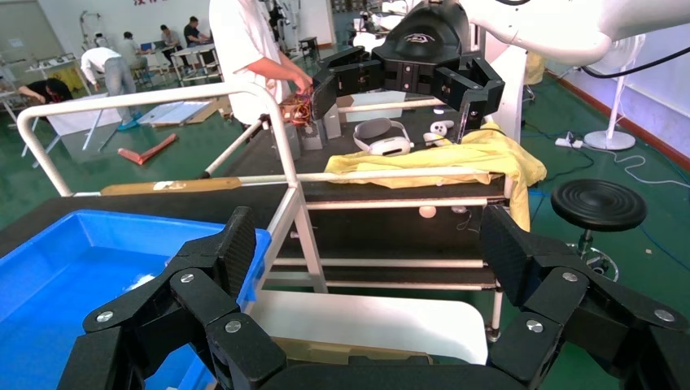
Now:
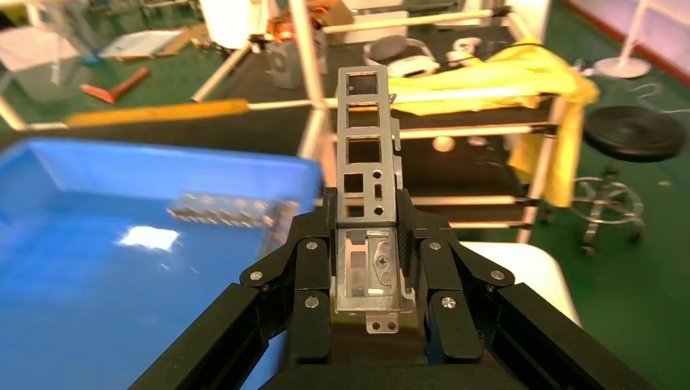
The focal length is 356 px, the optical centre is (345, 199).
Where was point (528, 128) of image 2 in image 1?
[485, 201]
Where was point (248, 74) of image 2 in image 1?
[256, 148]
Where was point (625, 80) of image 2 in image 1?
[611, 152]
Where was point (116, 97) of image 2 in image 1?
[146, 160]
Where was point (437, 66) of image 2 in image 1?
[412, 145]
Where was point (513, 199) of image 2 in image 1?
[482, 263]
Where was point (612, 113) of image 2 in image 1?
[580, 185]
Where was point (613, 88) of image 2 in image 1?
[604, 158]
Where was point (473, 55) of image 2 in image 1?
[444, 137]
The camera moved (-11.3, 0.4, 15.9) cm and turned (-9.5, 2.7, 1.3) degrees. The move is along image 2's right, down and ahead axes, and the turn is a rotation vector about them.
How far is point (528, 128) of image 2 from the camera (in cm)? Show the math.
In image 1: (485, 201)
Lens distortion: small
Corrected for the turn = (485, 201) rotated by (9.5, -2.7, -1.3) degrees = (467, 139)
Disparity in x = 467 - 528 = -61 px
Pixels from centre = 467 - 345 = 122 px
Depth = (focal length * move right - pixels from centre * move ahead) / disparity = (356 * (-11.3) - 122 * 15.9) / (-61) = (-4022.8 - 1939.8) / (-61) = -5962.6 / (-61) = 97.7 cm
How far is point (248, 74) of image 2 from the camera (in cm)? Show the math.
In image 1: (256, 148)
Lens distortion: small
Corrected for the turn = (256, 148) rotated by (9.5, -2.7, -1.3) degrees = (232, 87)
Disparity in x = 232 - 248 = -16 px
Pixels from centre = 232 - 345 = -113 px
Depth = (focal length * move right - pixels from centre * move ahead) / disparity = (356 * (-11.3) - (-113) * 15.9) / (-16) = (-4022.8 - (-1796.7)) / (-16) = -2226.1 / (-16) = 139.1 cm
